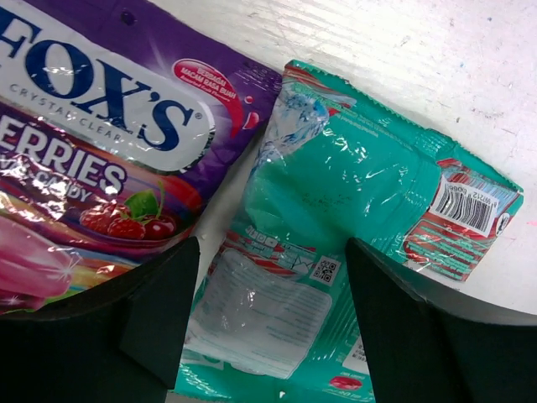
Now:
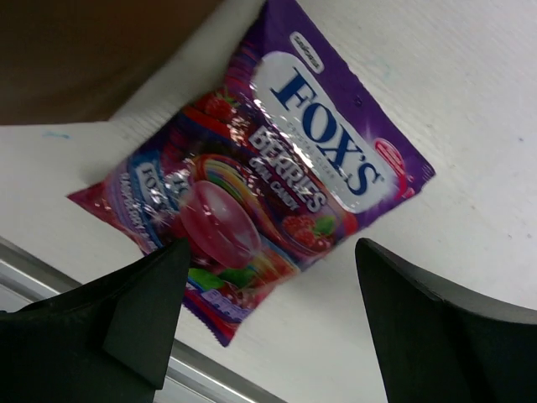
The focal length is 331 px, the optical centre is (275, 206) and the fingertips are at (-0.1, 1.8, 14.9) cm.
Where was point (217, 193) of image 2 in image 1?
out of view
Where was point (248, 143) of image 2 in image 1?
out of view
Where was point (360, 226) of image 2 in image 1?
[199, 187]
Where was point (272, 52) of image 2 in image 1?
out of view
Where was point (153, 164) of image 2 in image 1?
out of view
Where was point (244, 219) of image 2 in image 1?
[26, 235]
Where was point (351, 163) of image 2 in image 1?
[139, 109]
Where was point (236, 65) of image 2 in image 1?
out of view
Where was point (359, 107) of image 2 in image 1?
[132, 24]
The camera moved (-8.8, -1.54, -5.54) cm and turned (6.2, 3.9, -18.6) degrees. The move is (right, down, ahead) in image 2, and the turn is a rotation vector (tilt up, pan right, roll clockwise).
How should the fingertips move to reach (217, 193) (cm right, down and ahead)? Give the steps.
Same point in image 1: out of view, so can't triangulate
Depth ≈ 16.8 cm
Right of the camera = (x - centre x) · depth / focal length = (217 - 275) · 16.8 / 331 = -2.9 cm
Down from the camera = (y - centre y) · depth / focal length = (193 - 206) · 16.8 / 331 = -0.7 cm
Offset = (right, down, depth) - fingertips = (-2.9, -0.7, 16.8) - (-0.1, 1.8, 14.9) = (-2.8, -2.5, 1.9) cm
Between the fingers? no
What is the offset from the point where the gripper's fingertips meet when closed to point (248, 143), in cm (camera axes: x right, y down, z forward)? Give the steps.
Same point in image 1: out of view, so can't triangulate
Depth ≈ 16.5 cm
Right of the camera = (x - centre x) · depth / focal length = (248 - 275) · 16.5 / 331 = -1.3 cm
Down from the camera = (y - centre y) · depth / focal length = (143 - 206) · 16.5 / 331 = -3.1 cm
Offset = (right, down, depth) - fingertips = (-1.3, -3.1, 16.5) - (-0.1, 1.8, 14.9) = (-1.2, -4.9, 1.6) cm
Between the fingers? no
